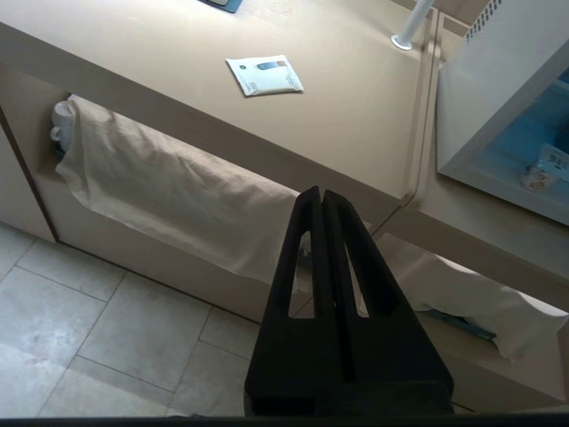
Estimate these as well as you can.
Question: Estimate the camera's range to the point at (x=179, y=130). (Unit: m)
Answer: 0.694 meters.

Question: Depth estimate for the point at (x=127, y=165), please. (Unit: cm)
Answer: The camera is 101.0 centimeters from the point at (x=127, y=165).

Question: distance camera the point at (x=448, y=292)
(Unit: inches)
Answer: 40.0 inches.

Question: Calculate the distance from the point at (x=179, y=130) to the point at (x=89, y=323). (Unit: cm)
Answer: The distance is about 87.6 centimeters.

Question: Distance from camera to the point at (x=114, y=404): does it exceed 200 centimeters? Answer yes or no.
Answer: No.

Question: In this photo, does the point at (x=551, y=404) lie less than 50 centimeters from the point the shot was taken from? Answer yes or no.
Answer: No.

